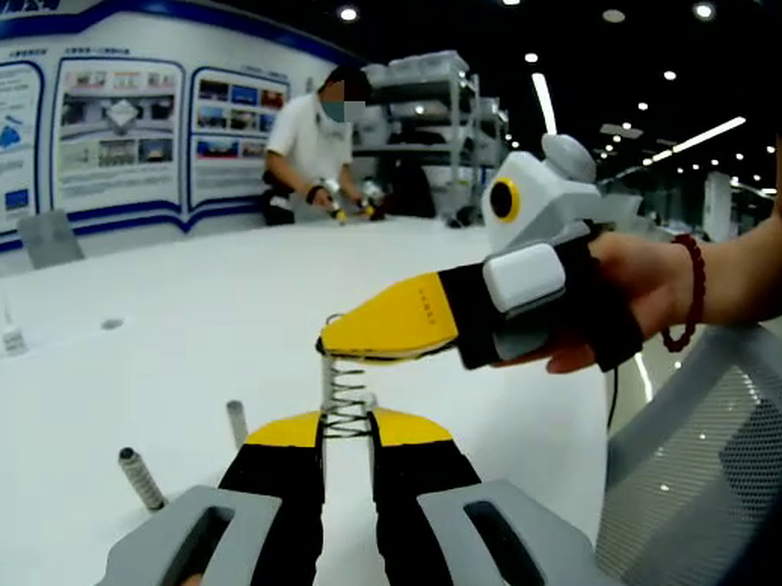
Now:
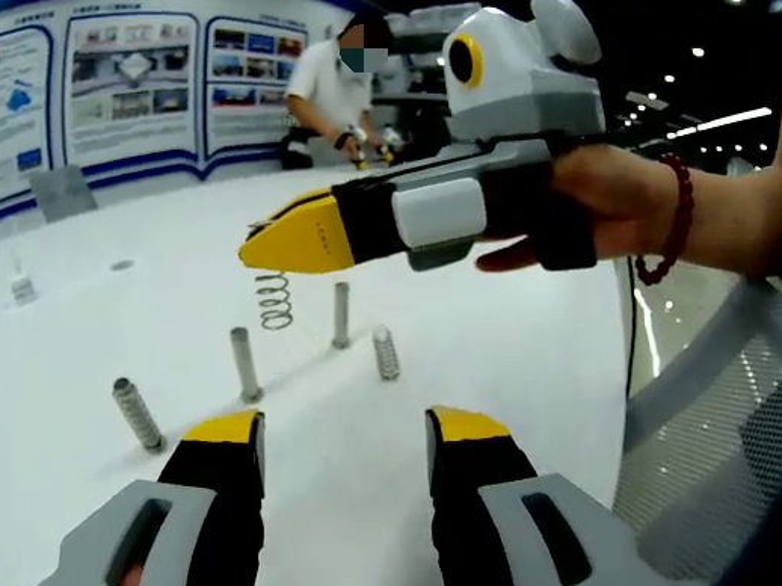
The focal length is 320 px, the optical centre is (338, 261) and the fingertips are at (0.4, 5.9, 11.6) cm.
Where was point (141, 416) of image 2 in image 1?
[145, 481]
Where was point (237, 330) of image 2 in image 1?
[233, 403]
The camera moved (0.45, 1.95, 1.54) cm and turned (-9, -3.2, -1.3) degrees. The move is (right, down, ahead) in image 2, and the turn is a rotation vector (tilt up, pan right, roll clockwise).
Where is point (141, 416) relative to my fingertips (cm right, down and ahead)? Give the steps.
In image 1: (145, 481)
Lens distortion: too large to triangulate
Depth ≈ 14.3 cm
Right of the camera ≈ -11.4 cm
Down from the camera ≈ 8.9 cm
From the fingertips = (right, down, depth) - fingertips = (-11.4, 8.9, 14.3) - (0.4, 5.9, 11.6) = (-11.8, 3.0, 2.7) cm
If I closed now, would that point be between the fingertips? no
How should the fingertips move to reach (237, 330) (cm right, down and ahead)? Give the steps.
In image 1: (233, 403)
Lens distortion: too large to triangulate
Depth ≈ 19.3 cm
Right of the camera ≈ -6.4 cm
Down from the camera ≈ 4.4 cm
From the fingertips = (right, down, depth) - fingertips = (-6.4, 4.4, 19.3) - (0.4, 5.9, 11.6) = (-6.8, -1.5, 7.7) cm
If I closed now, would that point be between the fingertips? no
